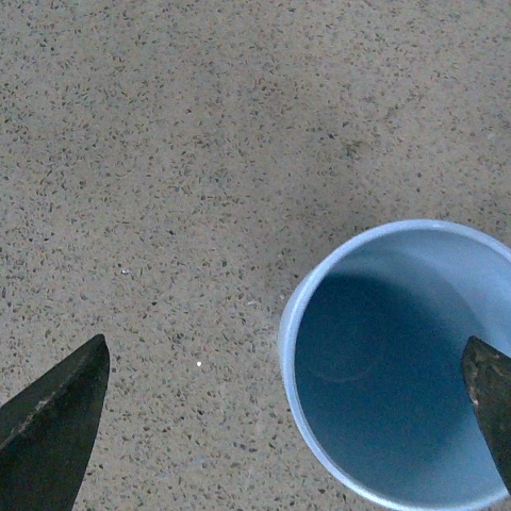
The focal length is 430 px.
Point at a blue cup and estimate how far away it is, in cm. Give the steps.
Pixel: (499, 277)
Edges: (341, 481), (500, 243)
Size in the image = √((500 − 341)² + (481 − 243)²) = 286 px
Physical size ≈ 7.6 cm
Distance from the camera = focal length × physical size ÷ size in the image = 430 × 7.6 ÷ 286 = 11.4 cm
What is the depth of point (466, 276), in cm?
13.6
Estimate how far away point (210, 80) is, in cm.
23.5
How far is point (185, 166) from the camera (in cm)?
22.6
